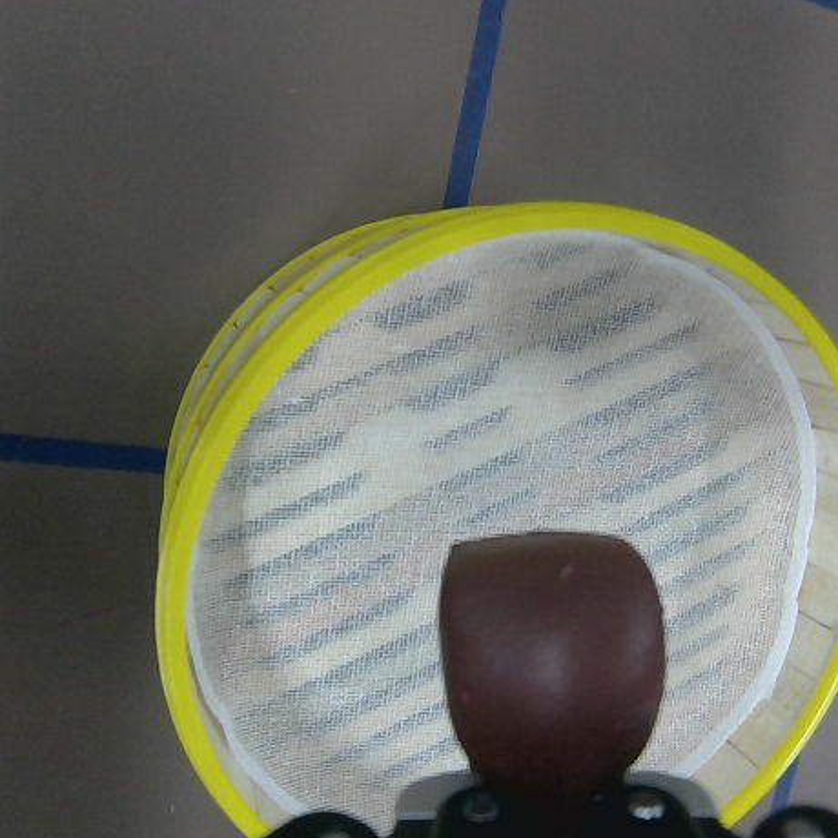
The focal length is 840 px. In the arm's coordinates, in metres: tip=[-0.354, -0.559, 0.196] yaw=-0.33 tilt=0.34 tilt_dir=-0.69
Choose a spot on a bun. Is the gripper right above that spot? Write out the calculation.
Bun: at (551, 660)
Going straight down, the gripper lands at: (400, 547)
Error right in the image: about -0.008 m (as if seen from straight overhead; perspective puts the point's pixel right of the landing spot)
Error up in the image: about 0.031 m (as if seen from straight overhead; perspective puts the point's pixel below the landing spot)
Image right, in the arm's axes = (cos(yaw), sin(yaw)) = (cos(-0.33), sin(-0.33)) = (0.946, -0.324)
Image up, in the arm's axes = (-sin(yaw), cos(yaw)) = (0.324, 0.946)
Move = error right * image right + error up * image up = -0.008 * (0.946, -0.324) + 0.031 * (0.324, 0.946) = (0.002, 0.032) m
New position = tip + move = (-0.354, -0.559) + (0.002, 0.032) = (-0.352, -0.527) m
Length of the move = sqrt(0.002^2 + 0.032^2) = 0.032 m
Lined up (within 0.02 m)? 0.032 >= 0.02, so no
